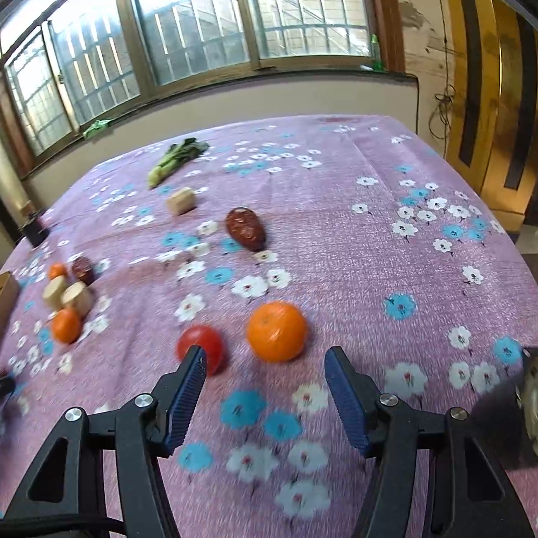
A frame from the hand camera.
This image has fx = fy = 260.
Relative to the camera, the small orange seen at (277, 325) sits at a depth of 139mm.
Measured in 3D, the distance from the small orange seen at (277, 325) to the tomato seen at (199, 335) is 48mm.
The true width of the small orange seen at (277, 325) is 35mm.
